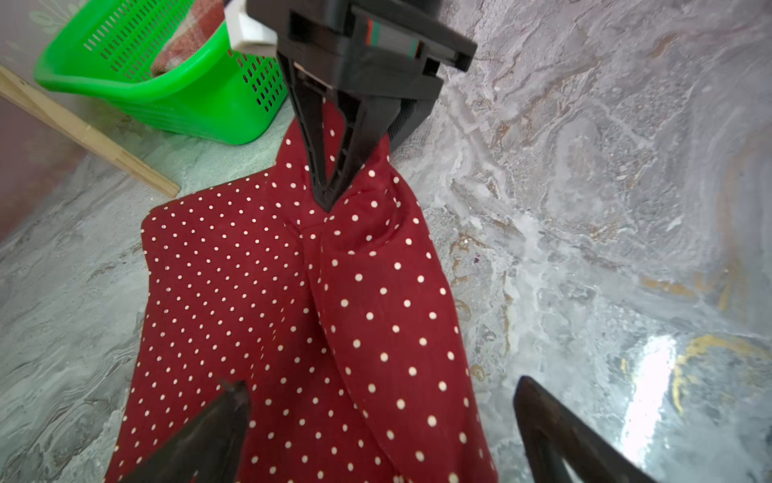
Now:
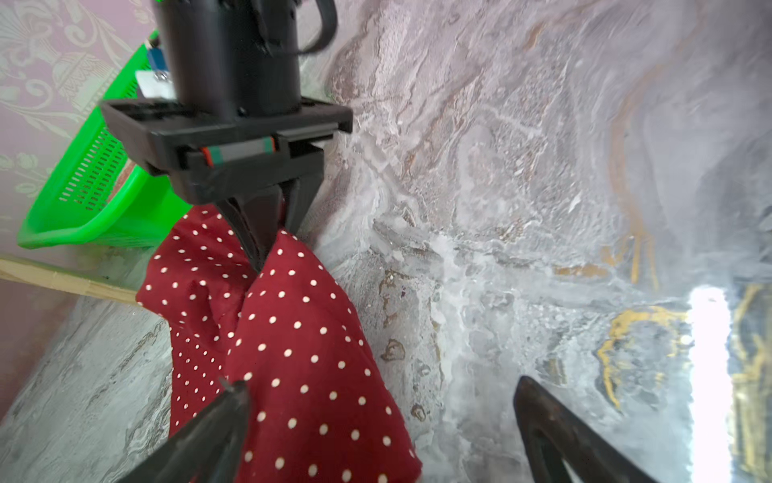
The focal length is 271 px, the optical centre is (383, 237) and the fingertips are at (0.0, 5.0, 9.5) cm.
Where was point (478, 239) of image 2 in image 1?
[566, 230]
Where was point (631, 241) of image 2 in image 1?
[725, 274]
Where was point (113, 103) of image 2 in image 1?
out of view
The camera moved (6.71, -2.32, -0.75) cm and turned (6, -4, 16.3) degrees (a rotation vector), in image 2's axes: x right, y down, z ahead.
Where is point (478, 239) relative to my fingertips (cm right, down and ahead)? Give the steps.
Same point in image 1: (566, 230)
Lens distortion: small
Corrected for the turn = (566, 230) rotated by (-6, 4, -16.3) degrees = (587, 202)
Shift in x = 587 - 478 = 109 px
Pixels from centre = 587 - 383 = 204 px
Depth = (focal length * move right - pixels from centre * move ahead) / shift = (271 * 6.71 - 204 * (-0.75)) / 109 = (1818.41 - (-153)) / 109 = 1971.41 / 109 = 18.1 cm
Right of the camera = (x - centre x) * depth / focal length = (478 - 383) * 18.1 / 271 = 6.3 cm
Down from the camera = (y - centre y) * depth / focal length = (239 - 237) * 18.1 / 271 = 0.1 cm
From the fingertips = (right, down, depth) - fingertips = (6.3, 0.1, 18.1) - (0.0, 5.0, 9.5) = (6.3, -4.9, 8.6) cm
Between the fingers? no
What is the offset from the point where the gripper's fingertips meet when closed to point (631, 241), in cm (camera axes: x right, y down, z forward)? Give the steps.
Same point in image 1: (725, 274)
Lens distortion: small
Corrected for the turn = (725, 274) rotated by (-6, 4, -16.3) degrees = (779, 197)
Shift in x = 779 - 631 = 148 px
Pixels from centre = 779 - 383 = 396 px
Depth = (focal length * move right - pixels from centre * move ahead) / shift = (271 * 6.71 - 396 * (-0.75)) / 148 = (1818.41 - (-297)) / 148 = 2115.41 / 148 = 14.3 cm
Right of the camera = (x - centre x) * depth / focal length = (631 - 383) * 14.3 / 271 = 13.1 cm
Down from the camera = (y - centre y) * depth / focal length = (241 - 237) * 14.3 / 271 = 0.2 cm
From the fingertips = (right, down, depth) - fingertips = (13.1, 0.2, 14.3) - (0.0, 5.0, 9.5) = (13.1, -4.8, 4.8) cm
Between the fingers? no
